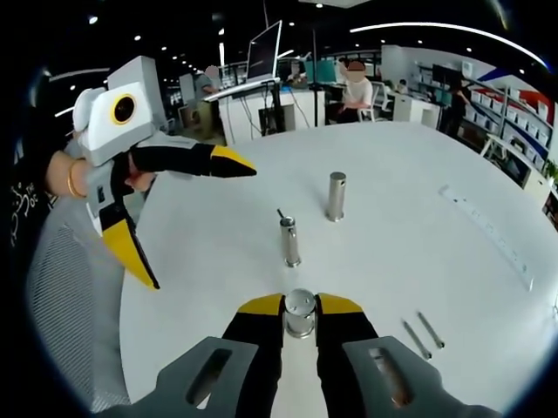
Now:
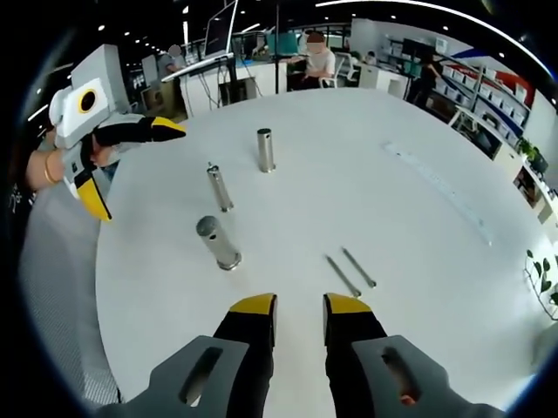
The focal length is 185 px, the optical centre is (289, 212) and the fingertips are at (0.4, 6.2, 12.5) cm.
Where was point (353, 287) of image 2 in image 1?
[425, 350]
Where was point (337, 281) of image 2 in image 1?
[411, 344]
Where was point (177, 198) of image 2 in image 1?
[230, 242]
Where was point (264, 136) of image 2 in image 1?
[338, 182]
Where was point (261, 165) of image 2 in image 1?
[328, 212]
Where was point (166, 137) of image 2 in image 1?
[230, 172]
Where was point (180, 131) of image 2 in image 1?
[250, 169]
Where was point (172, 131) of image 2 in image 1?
[237, 166]
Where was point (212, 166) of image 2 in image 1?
[287, 219]
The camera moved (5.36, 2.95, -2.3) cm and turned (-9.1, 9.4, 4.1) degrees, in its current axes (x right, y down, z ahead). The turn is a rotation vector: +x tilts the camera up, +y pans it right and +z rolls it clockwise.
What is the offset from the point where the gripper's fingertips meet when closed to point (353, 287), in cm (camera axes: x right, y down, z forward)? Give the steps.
Match in image 1: (425, 350)
Lens distortion: too large to triangulate
Depth by eye ~ 16.3 cm
Right of the camera ~ 6.3 cm
Down from the camera ~ 7.4 cm
Offset = (right, down, depth) - fingertips = (6.3, 7.4, 16.3) - (0.4, 6.2, 12.5) = (5.9, 1.2, 3.8) cm
Between the fingers? no
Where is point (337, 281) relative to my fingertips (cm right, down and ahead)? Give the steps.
Match in image 1: (411, 344)
Lens distortion: too large to triangulate
Depth by eye ~ 16.8 cm
Right of the camera ~ 4.7 cm
Down from the camera ~ 6.8 cm
Offset = (right, down, depth) - fingertips = (4.7, 6.8, 16.8) - (0.4, 6.2, 12.5) = (4.3, 0.6, 4.3) cm
Between the fingers? no
